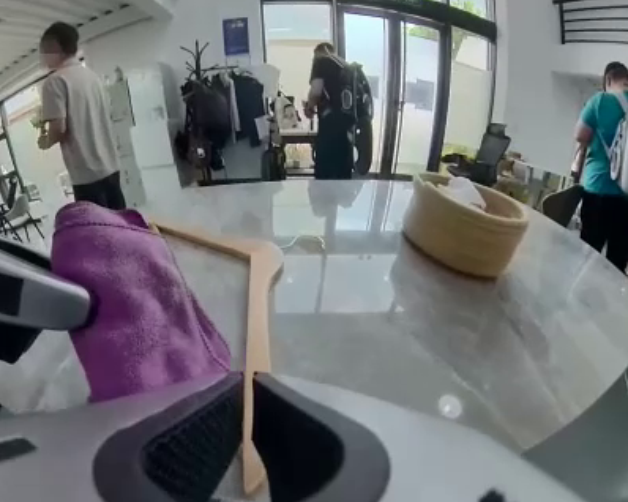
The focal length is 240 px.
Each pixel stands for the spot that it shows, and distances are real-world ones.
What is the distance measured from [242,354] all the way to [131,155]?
10.550 ft

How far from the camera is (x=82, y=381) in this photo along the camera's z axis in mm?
129

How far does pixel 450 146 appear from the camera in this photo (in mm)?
3511

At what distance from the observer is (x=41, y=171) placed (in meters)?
2.231

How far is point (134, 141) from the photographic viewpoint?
2168mm

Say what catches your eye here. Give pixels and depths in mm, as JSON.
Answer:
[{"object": "slim wooden pole", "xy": [253, 327], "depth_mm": 210}, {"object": "pale marble table", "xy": [403, 327], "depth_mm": 242}, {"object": "round woven basket", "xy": [466, 221], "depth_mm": 295}]

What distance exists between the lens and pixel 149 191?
2.520 m

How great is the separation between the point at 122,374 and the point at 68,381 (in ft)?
0.463

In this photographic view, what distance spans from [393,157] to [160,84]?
3234 mm

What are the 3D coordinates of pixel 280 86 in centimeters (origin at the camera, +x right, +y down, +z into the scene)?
(-31.4, -199.8, 257.3)

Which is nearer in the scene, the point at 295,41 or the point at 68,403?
the point at 68,403

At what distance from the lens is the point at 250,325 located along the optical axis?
0.210 metres

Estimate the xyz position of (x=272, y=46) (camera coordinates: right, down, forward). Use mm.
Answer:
(-390, -2703, 2598)

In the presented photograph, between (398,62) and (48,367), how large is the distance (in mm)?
4144

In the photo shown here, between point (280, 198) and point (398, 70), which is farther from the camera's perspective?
point (398, 70)

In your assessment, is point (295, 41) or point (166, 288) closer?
point (166, 288)

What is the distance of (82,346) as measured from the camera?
77mm

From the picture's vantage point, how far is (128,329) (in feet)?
0.299
